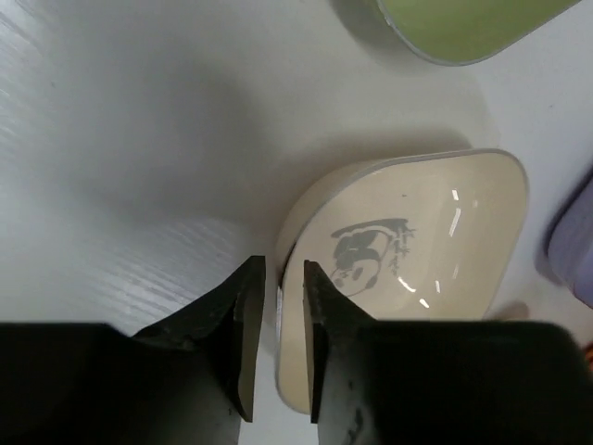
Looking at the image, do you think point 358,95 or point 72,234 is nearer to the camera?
point 72,234

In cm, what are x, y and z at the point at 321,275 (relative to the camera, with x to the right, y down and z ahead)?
(0.8, 1.6, 12.0)

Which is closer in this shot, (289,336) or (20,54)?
(20,54)

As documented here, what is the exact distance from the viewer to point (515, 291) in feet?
0.988

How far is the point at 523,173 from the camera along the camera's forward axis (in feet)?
0.552

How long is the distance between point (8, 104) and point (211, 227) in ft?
0.250

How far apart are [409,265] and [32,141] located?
18.1cm

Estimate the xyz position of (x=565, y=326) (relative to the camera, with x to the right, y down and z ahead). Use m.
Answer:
(0.295, 0.111, 0.395)

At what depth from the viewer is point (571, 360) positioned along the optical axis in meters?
0.032

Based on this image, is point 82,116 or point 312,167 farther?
point 312,167

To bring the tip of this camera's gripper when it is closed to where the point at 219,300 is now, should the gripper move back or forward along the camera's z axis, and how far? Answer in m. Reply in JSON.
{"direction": "back", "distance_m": 0.054}

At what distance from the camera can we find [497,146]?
20.8 cm

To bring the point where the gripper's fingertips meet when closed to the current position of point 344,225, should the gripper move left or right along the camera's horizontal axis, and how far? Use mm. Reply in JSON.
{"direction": "right", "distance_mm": 29}

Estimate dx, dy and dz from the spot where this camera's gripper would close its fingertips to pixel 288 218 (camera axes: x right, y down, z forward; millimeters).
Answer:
(3, -20, 15)

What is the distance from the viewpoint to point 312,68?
0.458 feet

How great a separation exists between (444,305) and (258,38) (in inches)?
7.09

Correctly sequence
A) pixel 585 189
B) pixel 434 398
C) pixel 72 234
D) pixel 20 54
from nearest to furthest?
pixel 434 398 → pixel 20 54 → pixel 72 234 → pixel 585 189

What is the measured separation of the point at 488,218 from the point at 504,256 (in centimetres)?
2.4

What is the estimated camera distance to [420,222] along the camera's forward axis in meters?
0.192

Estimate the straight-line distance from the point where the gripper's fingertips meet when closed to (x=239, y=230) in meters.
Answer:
0.025

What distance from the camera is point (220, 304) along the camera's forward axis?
93 millimetres

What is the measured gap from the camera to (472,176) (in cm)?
18.0

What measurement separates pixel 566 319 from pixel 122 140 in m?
0.456

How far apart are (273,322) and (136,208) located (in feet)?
0.299

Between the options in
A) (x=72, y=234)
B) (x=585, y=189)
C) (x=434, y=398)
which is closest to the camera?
(x=434, y=398)

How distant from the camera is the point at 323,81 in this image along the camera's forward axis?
0.144 metres

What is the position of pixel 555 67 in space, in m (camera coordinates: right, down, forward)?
(0.143, -0.088, 0.199)
